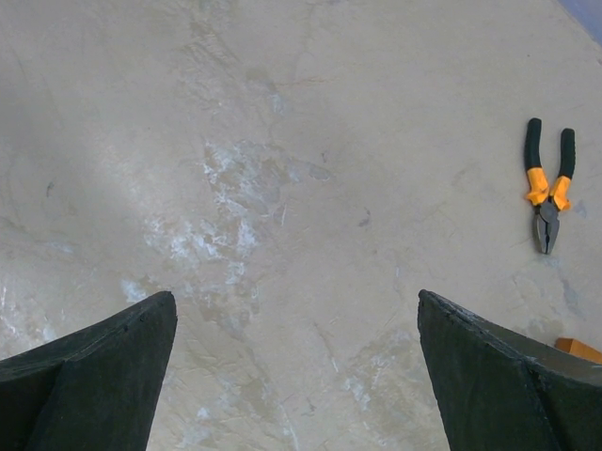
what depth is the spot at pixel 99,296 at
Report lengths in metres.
0.325
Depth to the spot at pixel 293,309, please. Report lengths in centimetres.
34.7
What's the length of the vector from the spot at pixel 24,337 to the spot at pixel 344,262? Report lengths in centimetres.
26.2
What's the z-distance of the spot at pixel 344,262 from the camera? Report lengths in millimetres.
363
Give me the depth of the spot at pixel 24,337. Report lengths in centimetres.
31.0
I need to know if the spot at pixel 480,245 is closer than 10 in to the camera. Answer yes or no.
No.
